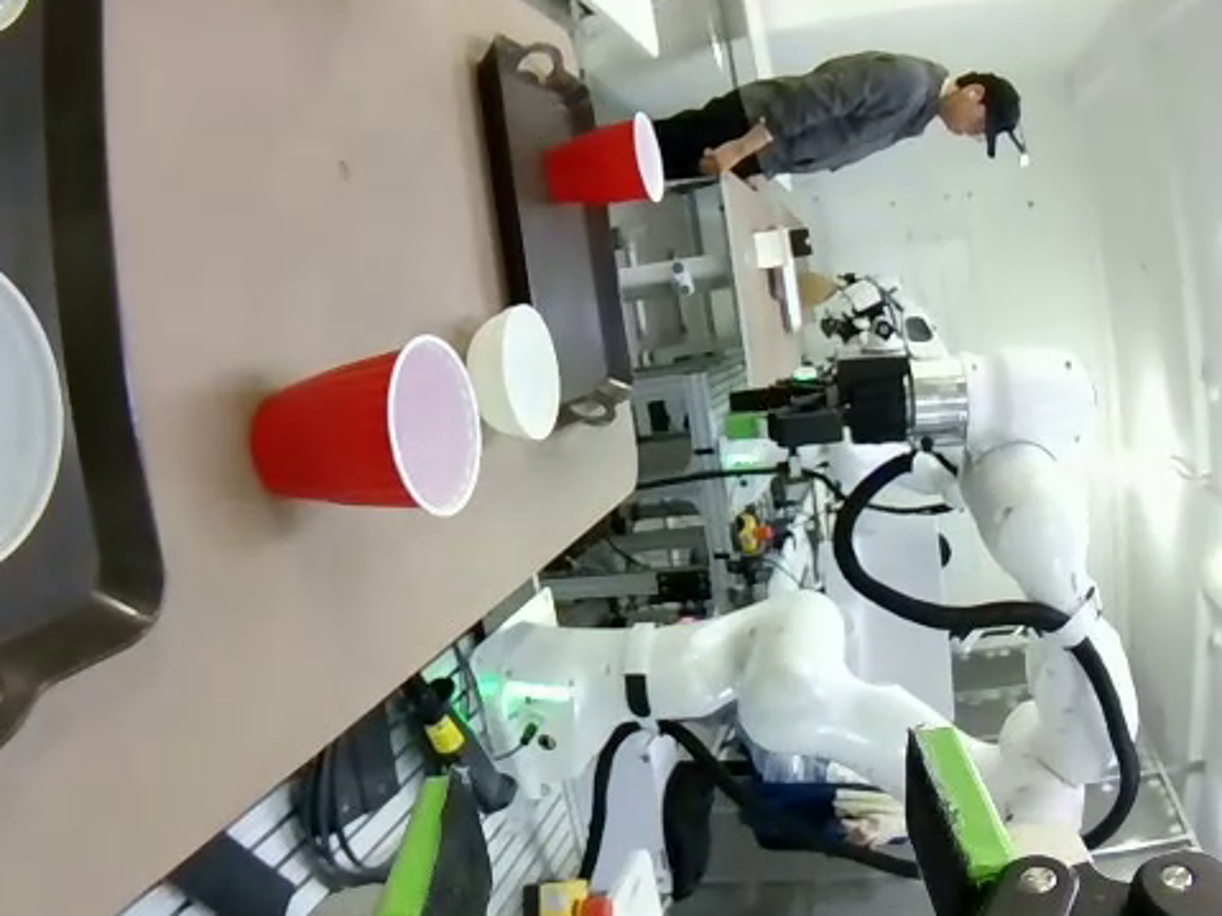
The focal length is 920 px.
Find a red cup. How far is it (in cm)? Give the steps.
Pixel: (363, 414)
Edges: (358, 503), (376, 359)
Size in the image = sqrt((376 - 358)^2 + (503 - 359)^2) = 145 px
Physical size ≈ 7.8 cm
Depth = focal length * physical size / size in the image = 920 * 7.8 / 145 = 49.5 cm
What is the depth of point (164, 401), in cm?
44.5
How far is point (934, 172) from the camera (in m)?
4.766
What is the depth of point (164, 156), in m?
0.446
